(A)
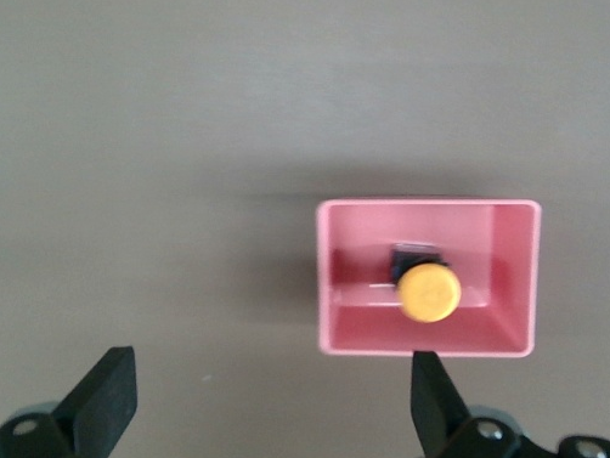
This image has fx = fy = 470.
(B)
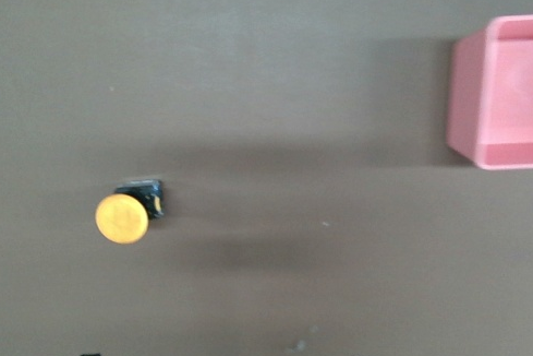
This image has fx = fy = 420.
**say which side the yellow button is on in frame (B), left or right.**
Left.

